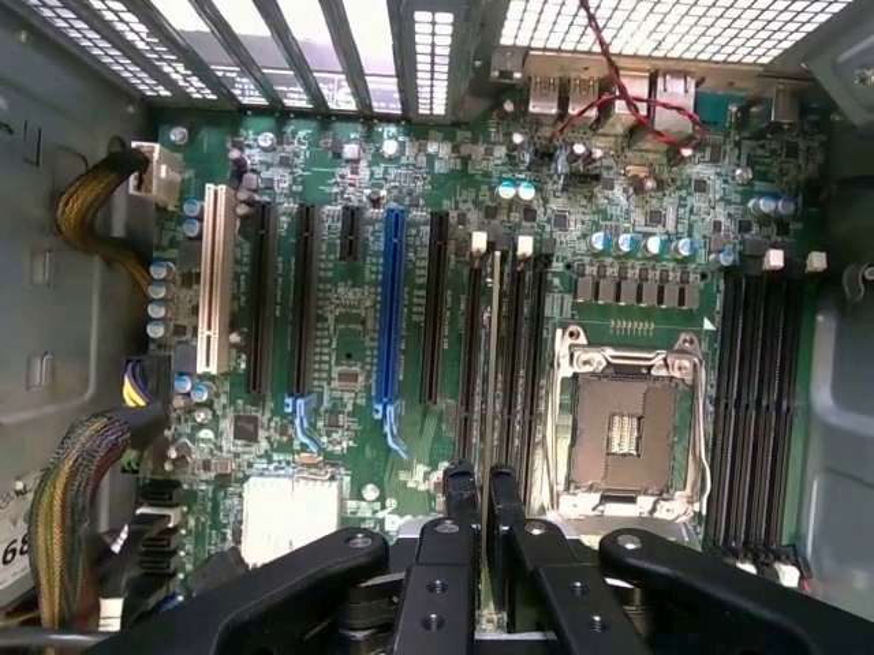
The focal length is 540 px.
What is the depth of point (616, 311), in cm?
25.9
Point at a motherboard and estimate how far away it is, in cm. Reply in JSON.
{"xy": [392, 300], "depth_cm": 24.9}
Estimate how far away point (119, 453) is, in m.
0.18
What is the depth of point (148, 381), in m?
0.23
